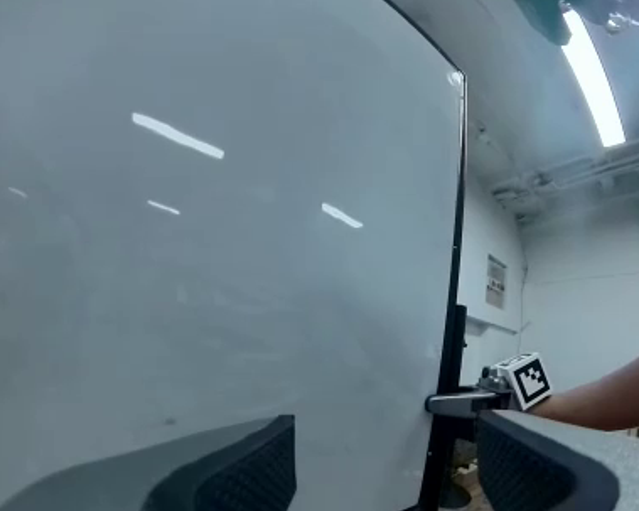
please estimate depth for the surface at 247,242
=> The depth is 243mm.
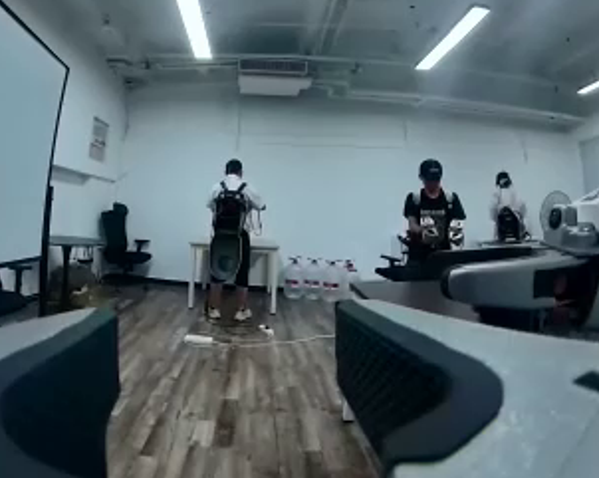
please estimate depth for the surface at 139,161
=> The depth is 3996mm.
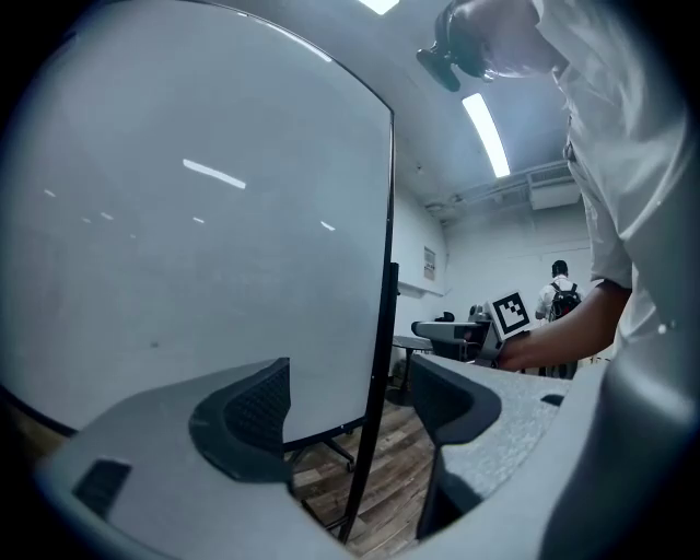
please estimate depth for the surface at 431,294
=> The depth is 2893mm.
